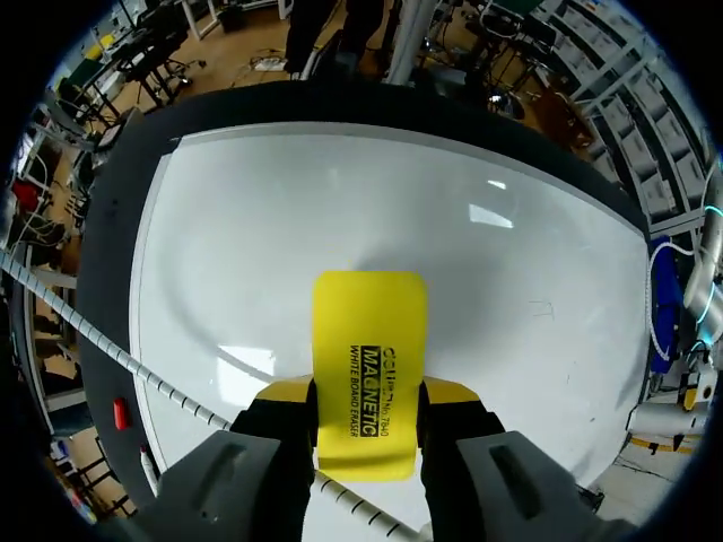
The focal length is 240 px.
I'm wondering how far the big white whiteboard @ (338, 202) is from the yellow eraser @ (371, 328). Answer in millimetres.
113 mm

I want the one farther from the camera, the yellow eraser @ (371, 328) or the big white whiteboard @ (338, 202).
the big white whiteboard

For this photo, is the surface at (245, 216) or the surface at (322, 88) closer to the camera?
the surface at (245, 216)

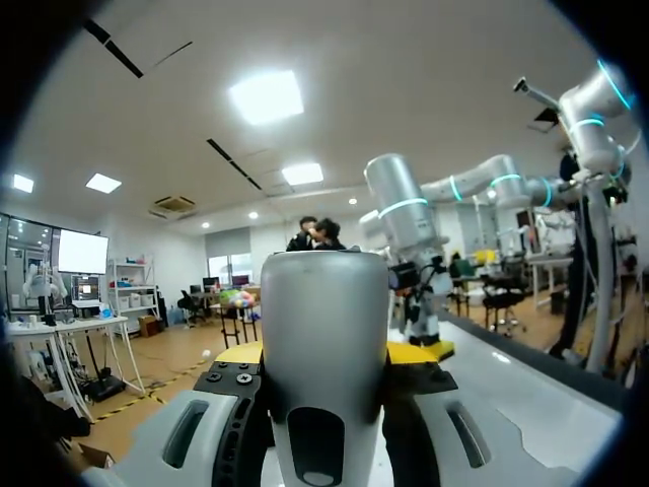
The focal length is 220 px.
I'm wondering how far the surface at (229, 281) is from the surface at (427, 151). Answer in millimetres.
5133 mm

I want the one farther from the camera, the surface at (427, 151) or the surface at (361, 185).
the surface at (361, 185)

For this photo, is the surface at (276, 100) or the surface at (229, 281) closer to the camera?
the surface at (276, 100)

